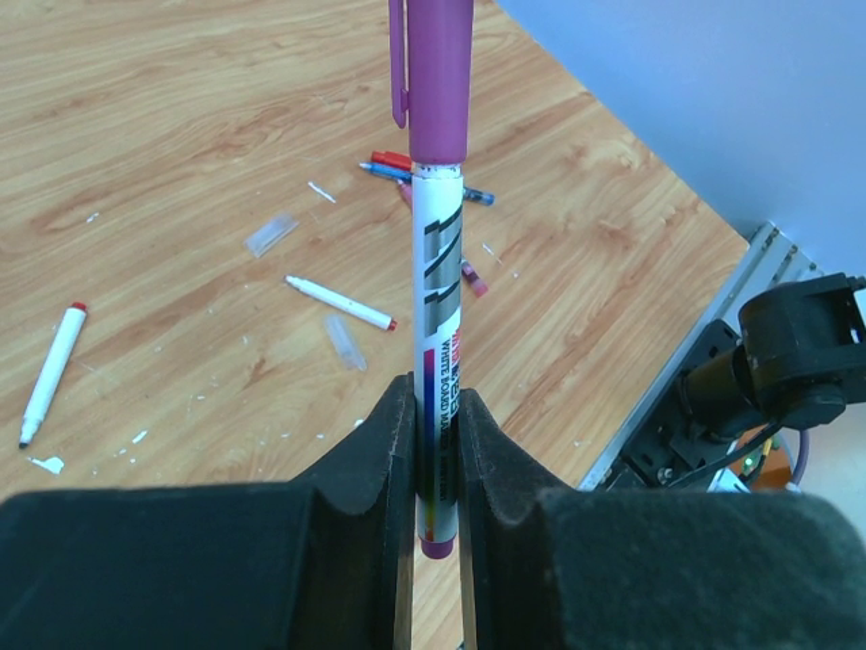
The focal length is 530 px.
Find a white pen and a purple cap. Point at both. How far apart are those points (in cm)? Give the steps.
White pen: pixel (73, 318), depth: about 30.0 cm
Purple cap: pixel (435, 549), depth: about 12.9 cm
Offset in the image plane: about 21.8 cm
Depth offset = 30.0 - 12.9 = 17.1 cm
Straight-line distance = sqrt(offset in the image plane^2 + depth offset^2) = sqrt(21.8^2 + 17.1^2) = 27.7 cm
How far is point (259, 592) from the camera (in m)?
0.033
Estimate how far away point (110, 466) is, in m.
0.282
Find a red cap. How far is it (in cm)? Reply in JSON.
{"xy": [398, 161], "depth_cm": 44.4}
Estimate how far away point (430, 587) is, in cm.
31.2
